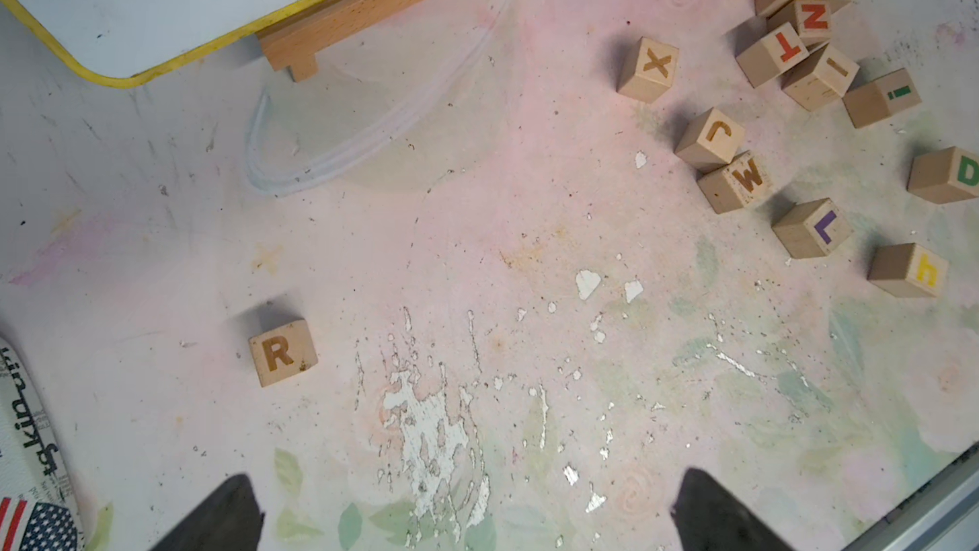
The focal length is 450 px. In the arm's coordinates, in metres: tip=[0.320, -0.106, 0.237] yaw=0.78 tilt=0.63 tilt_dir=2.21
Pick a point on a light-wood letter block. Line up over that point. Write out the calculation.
Light-wood letter block: at (285, 353)
Spot straight below the gripper: (433, 351)
Offset right in the picture ≈ -0.092 m
Offset up in the picture ≈ 0.004 m
Picture right, in the arm's axes = (cos(yaw), sin(yaw)) = (cos(0.78), sin(0.78)) = (0.711, 0.703)
Picture up, in the arm's axes = (-sin(yaw), cos(yaw)) = (-0.703, 0.711)
Move = offset right × picture right + offset up × picture up = -0.092 × (0.711, 0.703) + 0.004 × (-0.703, 0.711) = (-0.068, -0.062) m
Target = tip + move = (0.320, -0.106) + (-0.068, -0.062) = (0.252, -0.168) m
Distance to move = √((-0.068)² + (-0.062)²) = 0.092 m
Already lined up (within 0.02 m)? 0.092 ≥ 0.02, so no
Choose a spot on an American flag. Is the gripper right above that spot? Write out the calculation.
American flag: at (25, 541)
Spot straight below the gripper: (433, 351)
Offset right in the picture ≈ -0.229 m
Offset up in the picture ≈ -0.090 m
Picture right, in the arm's axes = (cos(yaw), sin(yaw)) = (cos(0.78), sin(0.78)) = (0.711, 0.703)
Picture up, in the arm's axes = (-sin(yaw), cos(yaw)) = (-0.703, 0.711)
Move = offset right × picture right + offset up × picture up = -0.229 × (0.711, 0.703) + (-0.090) × (-0.703, 0.711) = (-0.100, -0.225) m
Target = tip + move = (0.320, -0.106) + (-0.100, -0.225) = (0.220, -0.331) m
Distance to move = √((-0.100)² + (-0.225)²) = 0.246 m
Lined up (within 0.02 m)? 0.246 ≥ 0.02, so no
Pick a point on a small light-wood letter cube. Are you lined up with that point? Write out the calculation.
Small light-wood letter cube: at (715, 134)
Spot straight below the gripper: (433, 351)
Offset right in the picture ≈ 0.201 m
Offset up in the picture ≈ 0.140 m
Picture right, in the arm's axes = (cos(yaw), sin(yaw)) = (cos(0.78), sin(0.78)) = (0.711, 0.703)
Picture up, in the arm's axes = (-sin(yaw), cos(yaw)) = (-0.703, 0.711)
Move = offset right × picture right + offset up × picture up = 0.201 × (0.711, 0.703) + 0.140 × (-0.703, 0.711) = (0.044, 0.241) m
Target = tip + move = (0.320, -0.106) + (0.044, 0.241) = (0.364, 0.135) m
Distance to move = √(0.044² + 0.241²) = 0.245 m
Lined up (within 0.02 m)? 0.245 ≥ 0.02, so no
